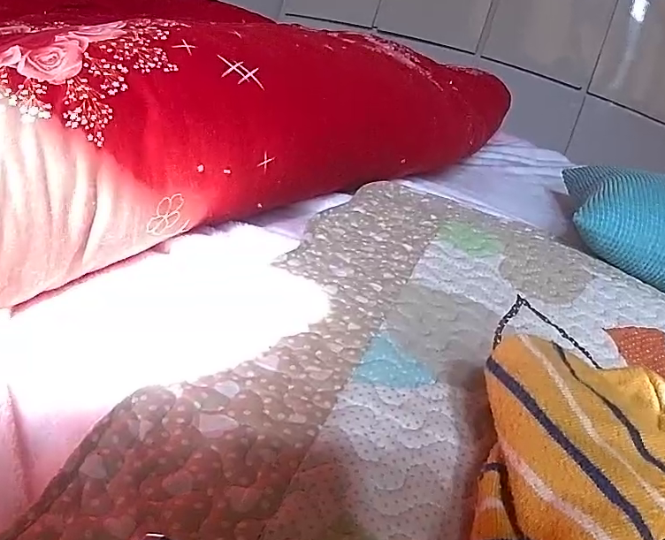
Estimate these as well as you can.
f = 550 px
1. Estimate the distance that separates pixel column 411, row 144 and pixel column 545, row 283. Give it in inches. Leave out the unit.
10.4
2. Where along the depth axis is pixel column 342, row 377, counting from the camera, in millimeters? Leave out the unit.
293
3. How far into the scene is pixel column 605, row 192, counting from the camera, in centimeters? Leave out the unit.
56.1
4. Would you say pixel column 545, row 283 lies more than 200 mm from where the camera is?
Yes
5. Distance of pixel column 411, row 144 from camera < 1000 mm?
Yes
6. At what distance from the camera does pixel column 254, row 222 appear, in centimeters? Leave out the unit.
48.5
